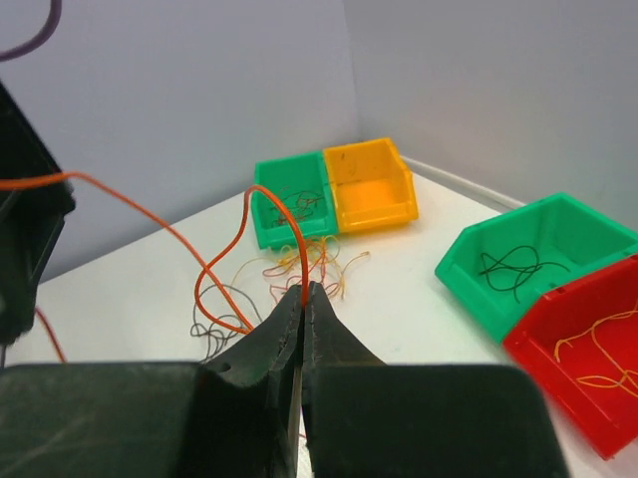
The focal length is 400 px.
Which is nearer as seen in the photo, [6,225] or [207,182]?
[6,225]

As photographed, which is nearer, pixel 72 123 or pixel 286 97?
pixel 72 123

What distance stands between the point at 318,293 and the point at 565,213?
1.491ft

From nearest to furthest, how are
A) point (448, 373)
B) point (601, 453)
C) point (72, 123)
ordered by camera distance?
point (448, 373)
point (601, 453)
point (72, 123)

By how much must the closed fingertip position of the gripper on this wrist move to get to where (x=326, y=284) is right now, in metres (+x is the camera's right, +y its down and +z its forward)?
(0.013, 0.038, 0.388)

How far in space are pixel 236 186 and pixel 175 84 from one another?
0.733ft

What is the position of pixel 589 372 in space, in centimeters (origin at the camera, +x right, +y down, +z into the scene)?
(25.3, 12.4, 36.7)

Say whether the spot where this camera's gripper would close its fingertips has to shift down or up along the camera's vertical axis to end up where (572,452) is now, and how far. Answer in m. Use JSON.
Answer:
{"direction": "down", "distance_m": 0.158}

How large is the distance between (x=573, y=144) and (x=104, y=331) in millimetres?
676

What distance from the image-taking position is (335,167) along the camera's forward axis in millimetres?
705

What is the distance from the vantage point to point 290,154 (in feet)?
2.742

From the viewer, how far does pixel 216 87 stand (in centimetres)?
69.6

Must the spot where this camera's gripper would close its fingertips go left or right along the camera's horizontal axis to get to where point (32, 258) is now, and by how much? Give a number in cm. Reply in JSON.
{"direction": "left", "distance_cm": 10.7}

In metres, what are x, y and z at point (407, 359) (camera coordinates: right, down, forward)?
(0.093, 0.128, 0.424)

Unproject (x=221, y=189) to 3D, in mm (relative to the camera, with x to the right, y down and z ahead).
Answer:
(-199, -105, 789)

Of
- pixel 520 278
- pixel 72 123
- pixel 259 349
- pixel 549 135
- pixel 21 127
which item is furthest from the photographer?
pixel 72 123

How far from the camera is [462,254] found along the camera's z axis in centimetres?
46.4

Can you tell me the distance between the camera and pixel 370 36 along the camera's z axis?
73.6 centimetres

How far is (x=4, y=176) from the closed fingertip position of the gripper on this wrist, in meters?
0.137

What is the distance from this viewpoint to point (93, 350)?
0.515 m

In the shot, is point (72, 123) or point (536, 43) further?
point (72, 123)

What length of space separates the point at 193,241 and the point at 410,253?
1.199 feet

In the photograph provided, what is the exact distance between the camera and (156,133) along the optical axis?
677 mm

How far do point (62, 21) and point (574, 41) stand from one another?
2.191 feet

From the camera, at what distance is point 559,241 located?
0.490 metres

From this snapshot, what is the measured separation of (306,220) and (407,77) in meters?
0.321

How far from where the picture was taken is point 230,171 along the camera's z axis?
783mm
